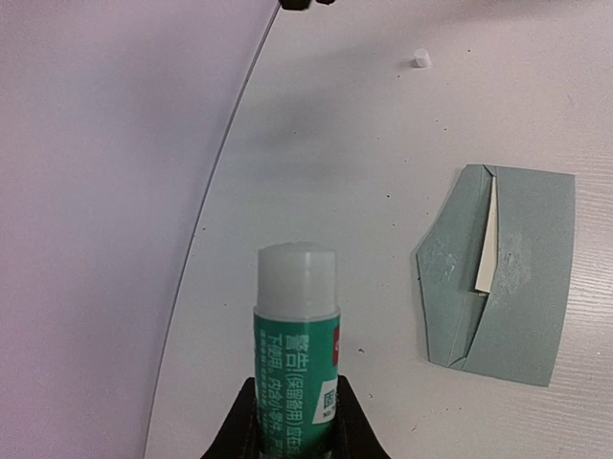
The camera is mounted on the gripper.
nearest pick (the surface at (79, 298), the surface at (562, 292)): The surface at (562, 292)
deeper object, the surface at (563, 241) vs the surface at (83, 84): The surface at (83, 84)
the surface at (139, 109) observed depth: 46.5 centimetres
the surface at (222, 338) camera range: 45.8 centimetres
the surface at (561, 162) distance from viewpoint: 27.0 centimetres
